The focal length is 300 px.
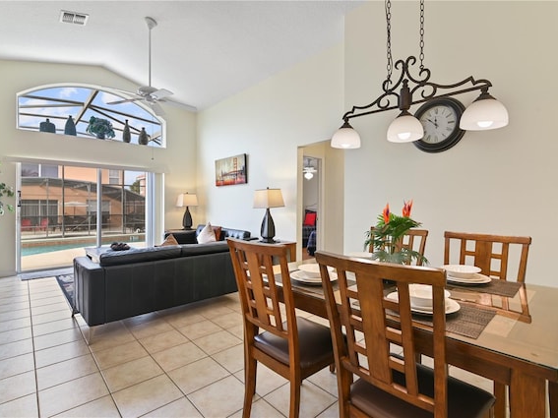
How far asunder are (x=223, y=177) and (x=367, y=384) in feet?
17.3

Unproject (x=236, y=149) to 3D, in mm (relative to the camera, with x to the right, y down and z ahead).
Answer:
(-811, -1146, 5783)

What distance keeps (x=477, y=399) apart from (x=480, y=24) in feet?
9.13

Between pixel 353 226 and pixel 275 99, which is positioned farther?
pixel 275 99

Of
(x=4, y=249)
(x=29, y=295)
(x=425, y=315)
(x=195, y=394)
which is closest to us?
(x=425, y=315)

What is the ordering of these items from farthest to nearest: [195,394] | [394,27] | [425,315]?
[394,27], [195,394], [425,315]

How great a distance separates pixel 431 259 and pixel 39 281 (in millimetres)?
5473

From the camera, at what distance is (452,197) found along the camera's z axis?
8.59 feet

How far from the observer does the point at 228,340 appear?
2661 millimetres

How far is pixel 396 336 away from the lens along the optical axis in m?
0.97

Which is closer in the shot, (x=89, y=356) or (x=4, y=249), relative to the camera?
(x=89, y=356)

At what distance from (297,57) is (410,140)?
10.00ft

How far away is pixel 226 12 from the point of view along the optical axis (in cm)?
348

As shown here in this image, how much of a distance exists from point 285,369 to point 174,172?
6037mm

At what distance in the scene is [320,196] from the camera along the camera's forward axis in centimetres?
537

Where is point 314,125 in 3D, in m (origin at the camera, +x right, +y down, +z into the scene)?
(0.51, -1.19, 4.21)

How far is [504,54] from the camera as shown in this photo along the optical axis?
2.30 metres

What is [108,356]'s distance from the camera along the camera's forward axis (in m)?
2.41

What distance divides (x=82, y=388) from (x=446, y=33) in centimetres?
398

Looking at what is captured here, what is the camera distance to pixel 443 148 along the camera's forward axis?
2.64 metres

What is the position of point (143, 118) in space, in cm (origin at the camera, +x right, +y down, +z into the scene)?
(-291, -195, 650)

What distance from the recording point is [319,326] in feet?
5.81

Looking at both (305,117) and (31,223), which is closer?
(305,117)
